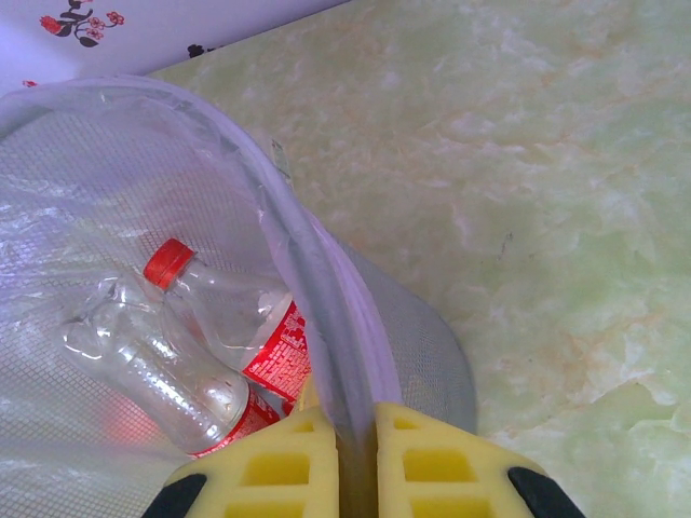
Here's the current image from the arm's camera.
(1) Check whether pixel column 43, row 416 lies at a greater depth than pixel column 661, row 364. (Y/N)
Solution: N
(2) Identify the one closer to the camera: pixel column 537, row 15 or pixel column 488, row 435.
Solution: pixel column 488, row 435
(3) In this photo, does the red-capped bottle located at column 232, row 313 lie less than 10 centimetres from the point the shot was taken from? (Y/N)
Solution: N
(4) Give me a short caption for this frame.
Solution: Yellow gripper jaws at the edge of a lined bin holding empty bottles.
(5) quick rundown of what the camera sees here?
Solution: A yellow gripper is at the rim of a mesh bin lined with a clear bag, with empty plastic bottles inside, on a green marbled surface.
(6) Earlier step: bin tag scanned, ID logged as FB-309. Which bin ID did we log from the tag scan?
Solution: The logged bin ID was FB-309.
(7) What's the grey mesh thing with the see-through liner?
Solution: A waste bin
